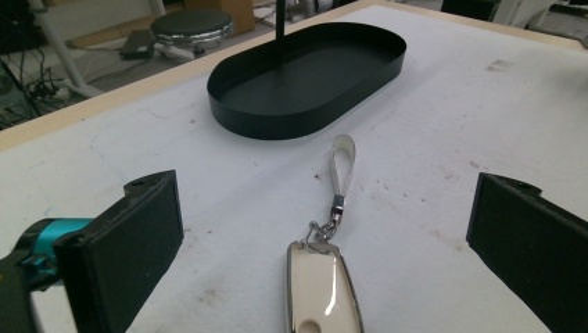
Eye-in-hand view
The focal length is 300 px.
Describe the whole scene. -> A cream key fob with a pale loop strap lies on a scuffed white tabletop, between two black gripper fingers. A dark oval tray with a raised rim sits behind it. Past the table edge there's a round stool and some clutter on the floor.
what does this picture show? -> It shows a gripper's view of a white table with a cream key fob between the fingers and a dark oval tray beyond it.
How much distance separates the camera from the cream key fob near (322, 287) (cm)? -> 18.0 cm
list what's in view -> Two black gripper fingers, a cream key fob with a loop strap, a dark oval tray, a white table and a round stool in the background.
